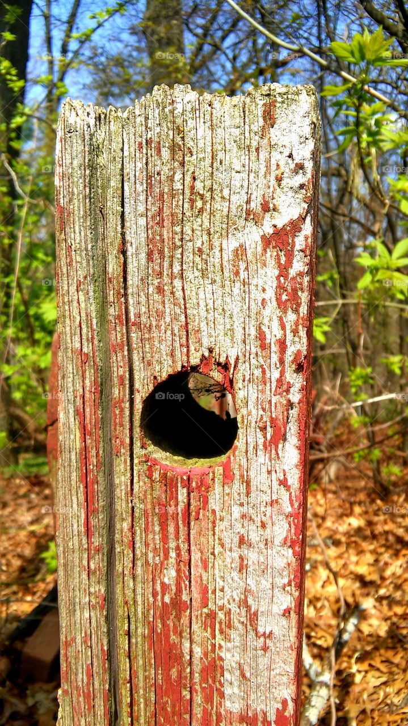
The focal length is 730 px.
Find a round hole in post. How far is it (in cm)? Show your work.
Pixel: (189, 420)
Edges: (143, 404), (236, 435)
Size in the image = sqrt((236 - 143)^2 + (435 - 404)^2) = 98 px
Actual size ≈ 4.2 cm
Depth = focal length * actual size / size in the image = 730 * 4.2 / 98 = 31.3 cm
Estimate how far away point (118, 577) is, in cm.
28.4
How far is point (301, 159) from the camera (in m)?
0.25
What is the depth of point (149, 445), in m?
0.28
